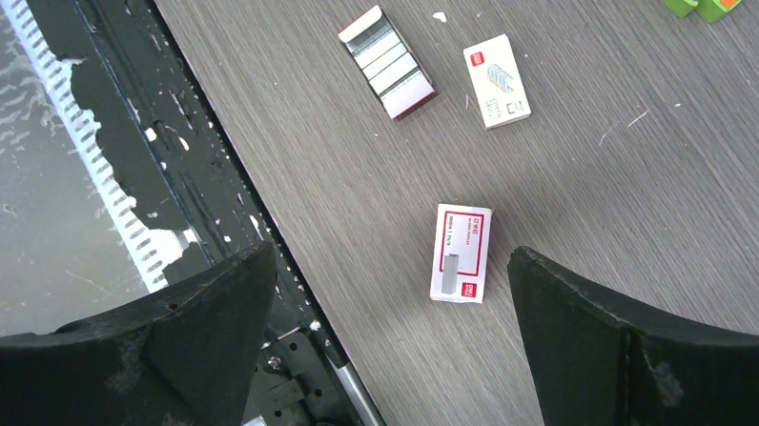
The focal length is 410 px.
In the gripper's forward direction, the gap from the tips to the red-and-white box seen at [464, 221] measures nine centimetres.
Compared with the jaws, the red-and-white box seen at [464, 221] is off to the right.
